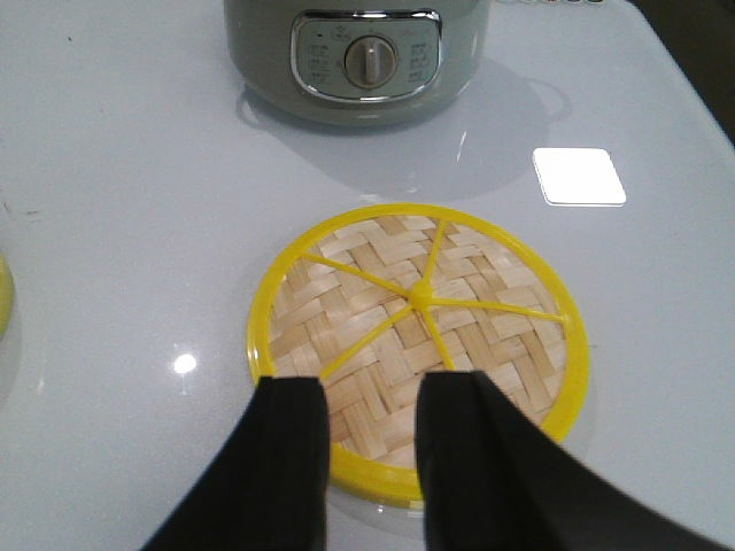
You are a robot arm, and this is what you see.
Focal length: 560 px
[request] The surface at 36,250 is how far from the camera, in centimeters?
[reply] 42.0 cm.
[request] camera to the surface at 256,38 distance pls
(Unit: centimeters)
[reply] 46.6 cm.
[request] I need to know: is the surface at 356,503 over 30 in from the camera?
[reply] No.
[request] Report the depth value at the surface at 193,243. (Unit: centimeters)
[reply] 43.1 cm.
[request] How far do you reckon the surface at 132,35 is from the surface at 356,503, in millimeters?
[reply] 543 mm.
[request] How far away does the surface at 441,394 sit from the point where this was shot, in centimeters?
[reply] 10.2 cm.
